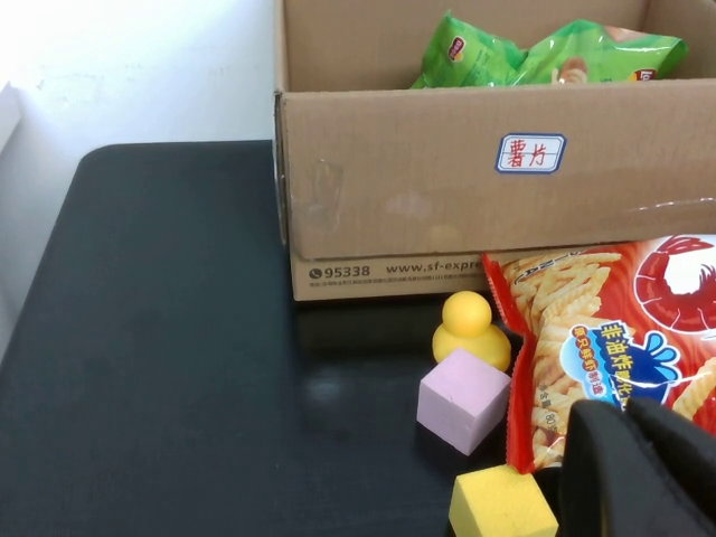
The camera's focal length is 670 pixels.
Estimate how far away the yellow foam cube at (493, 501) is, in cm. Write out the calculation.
Physical size ≈ 4.5 cm
Opposite edges: (451, 501), (546, 501)
Size in pixels = 546 − 451 = 95 px
Depth = focal length × physical size ÷ size in pixels = 670 × 4.5 ÷ 95 = 31.7 cm
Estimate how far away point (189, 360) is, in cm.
42.4
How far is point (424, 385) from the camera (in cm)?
37.0
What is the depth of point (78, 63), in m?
0.589
